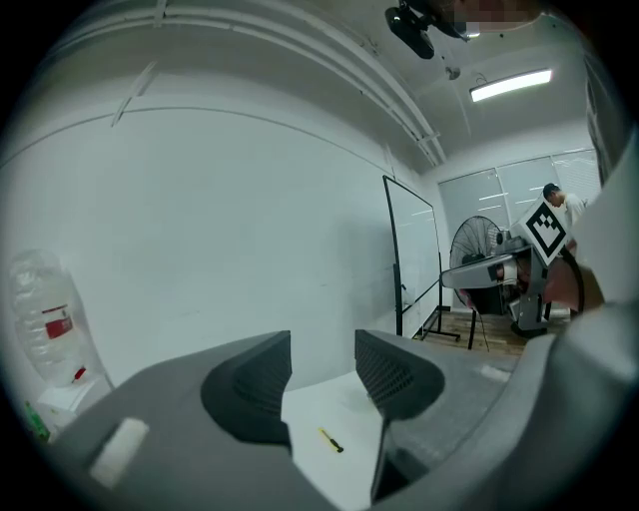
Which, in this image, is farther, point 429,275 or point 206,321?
point 429,275

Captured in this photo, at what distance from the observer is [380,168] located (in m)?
1.408

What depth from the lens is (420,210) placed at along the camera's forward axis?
1.199 meters

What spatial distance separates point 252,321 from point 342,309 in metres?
0.562

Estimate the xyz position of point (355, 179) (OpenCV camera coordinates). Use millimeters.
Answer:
(293, -641, 1139)

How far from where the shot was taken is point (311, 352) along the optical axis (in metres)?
0.785

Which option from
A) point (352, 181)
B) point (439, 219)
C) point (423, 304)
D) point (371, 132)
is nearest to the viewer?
point (352, 181)

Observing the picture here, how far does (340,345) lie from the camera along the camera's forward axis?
0.917 metres

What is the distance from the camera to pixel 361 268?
107.9 centimetres

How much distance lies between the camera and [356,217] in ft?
3.596

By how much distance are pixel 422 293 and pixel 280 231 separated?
3.844 ft

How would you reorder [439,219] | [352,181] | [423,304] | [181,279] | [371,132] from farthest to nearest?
[439,219] > [423,304] > [371,132] > [352,181] > [181,279]

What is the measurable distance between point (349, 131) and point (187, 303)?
181.8 centimetres

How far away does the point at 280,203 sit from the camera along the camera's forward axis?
754 mm

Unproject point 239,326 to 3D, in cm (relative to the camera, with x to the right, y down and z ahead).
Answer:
(-36.4, 31.4, 59.2)

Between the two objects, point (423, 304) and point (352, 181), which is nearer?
point (352, 181)

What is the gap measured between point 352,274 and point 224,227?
2.684ft

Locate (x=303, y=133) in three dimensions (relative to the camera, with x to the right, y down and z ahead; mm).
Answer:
(-120, -866, 874)

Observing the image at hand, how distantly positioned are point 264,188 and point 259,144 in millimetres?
286

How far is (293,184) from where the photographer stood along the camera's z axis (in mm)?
807

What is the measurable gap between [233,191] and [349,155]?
1011 mm

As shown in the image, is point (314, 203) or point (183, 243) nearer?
point (183, 243)

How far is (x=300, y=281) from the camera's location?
788mm
